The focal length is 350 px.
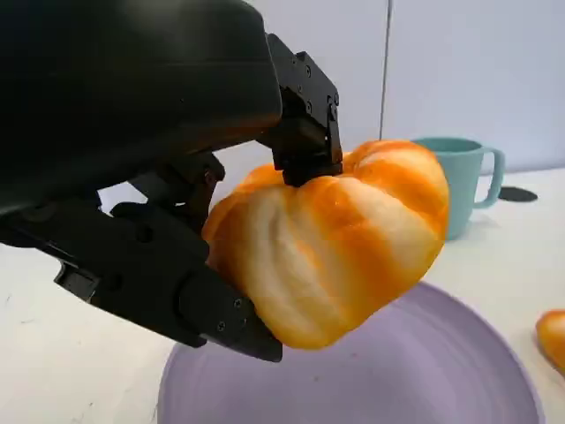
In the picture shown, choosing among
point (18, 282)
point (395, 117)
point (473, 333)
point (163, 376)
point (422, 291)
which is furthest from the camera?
point (395, 117)

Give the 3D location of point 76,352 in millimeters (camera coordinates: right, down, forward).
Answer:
(-159, 105, 260)

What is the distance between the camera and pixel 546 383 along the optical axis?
213mm

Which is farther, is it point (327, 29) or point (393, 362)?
point (327, 29)

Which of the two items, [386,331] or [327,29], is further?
[327,29]

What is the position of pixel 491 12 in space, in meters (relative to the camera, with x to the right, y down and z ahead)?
(0.262, -0.258, 0.440)

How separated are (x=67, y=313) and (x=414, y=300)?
29.4cm

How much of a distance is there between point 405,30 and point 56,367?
1.647ft

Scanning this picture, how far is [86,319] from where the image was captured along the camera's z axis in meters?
0.294

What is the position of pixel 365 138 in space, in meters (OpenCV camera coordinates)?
(0.112, -0.109, 0.502)

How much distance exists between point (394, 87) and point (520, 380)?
1.268 ft

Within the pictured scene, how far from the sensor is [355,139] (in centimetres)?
50.0

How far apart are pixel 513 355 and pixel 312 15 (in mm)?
394

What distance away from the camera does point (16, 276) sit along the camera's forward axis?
0.358 meters

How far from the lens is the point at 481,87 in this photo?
1.612 ft

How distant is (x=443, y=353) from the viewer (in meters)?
0.229

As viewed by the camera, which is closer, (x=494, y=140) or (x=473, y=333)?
(x=473, y=333)

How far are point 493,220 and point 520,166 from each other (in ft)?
0.725

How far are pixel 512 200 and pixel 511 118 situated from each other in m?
0.140

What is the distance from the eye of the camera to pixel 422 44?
44.7 centimetres

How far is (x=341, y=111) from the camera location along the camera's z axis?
0.475m

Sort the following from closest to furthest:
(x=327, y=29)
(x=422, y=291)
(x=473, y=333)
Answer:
1. (x=473, y=333)
2. (x=422, y=291)
3. (x=327, y=29)

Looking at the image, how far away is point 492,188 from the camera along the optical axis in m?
0.385
